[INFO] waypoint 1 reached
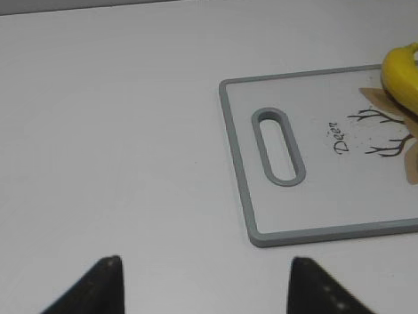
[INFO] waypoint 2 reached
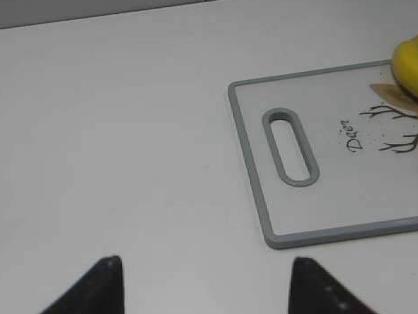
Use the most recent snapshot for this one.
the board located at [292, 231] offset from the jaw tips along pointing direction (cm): 23.7
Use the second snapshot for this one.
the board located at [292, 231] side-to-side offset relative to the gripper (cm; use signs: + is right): 7.9
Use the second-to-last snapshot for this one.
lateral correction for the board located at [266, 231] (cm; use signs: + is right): 5.7
